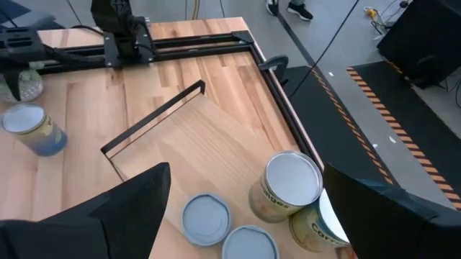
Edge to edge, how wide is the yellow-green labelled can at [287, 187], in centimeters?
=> The width of the yellow-green labelled can at [287, 187] is 6.3 cm.
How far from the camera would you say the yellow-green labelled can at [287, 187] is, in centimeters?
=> Looking through the camera, the yellow-green labelled can at [287, 187] is about 26.5 cm away.
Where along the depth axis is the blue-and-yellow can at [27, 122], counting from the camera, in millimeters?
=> The depth of the blue-and-yellow can at [27, 122] is 423 mm.
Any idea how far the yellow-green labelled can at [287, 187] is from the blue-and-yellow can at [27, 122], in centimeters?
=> The straight-line distance between the yellow-green labelled can at [287, 187] and the blue-and-yellow can at [27, 122] is 46.9 cm.
